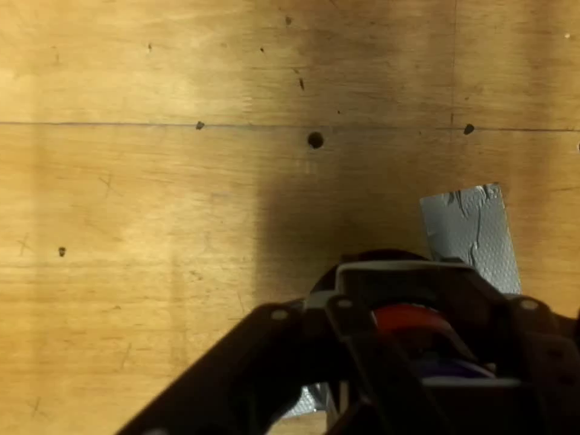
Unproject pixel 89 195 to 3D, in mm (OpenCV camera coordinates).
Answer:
(-121, -13, 278)

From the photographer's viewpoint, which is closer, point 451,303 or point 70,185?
point 451,303

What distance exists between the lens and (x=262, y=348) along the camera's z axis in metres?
0.106

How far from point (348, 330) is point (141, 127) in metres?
0.209

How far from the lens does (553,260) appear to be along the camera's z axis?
0.256m

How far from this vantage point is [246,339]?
4.29 inches

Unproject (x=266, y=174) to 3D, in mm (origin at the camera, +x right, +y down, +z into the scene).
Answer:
(-14, -26, 268)

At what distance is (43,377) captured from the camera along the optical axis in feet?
0.943

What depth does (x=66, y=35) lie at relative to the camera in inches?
10.72

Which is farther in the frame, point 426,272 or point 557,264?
point 557,264

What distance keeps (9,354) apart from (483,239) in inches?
11.79

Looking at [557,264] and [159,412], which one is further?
[557,264]

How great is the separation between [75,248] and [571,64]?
315 millimetres

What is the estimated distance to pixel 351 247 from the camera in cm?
26.6

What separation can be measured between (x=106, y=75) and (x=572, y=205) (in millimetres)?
287

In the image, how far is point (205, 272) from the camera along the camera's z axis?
275 millimetres

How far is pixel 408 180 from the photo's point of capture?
10.24 inches

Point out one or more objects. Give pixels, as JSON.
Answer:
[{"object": "jar", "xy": [410, 318]}]
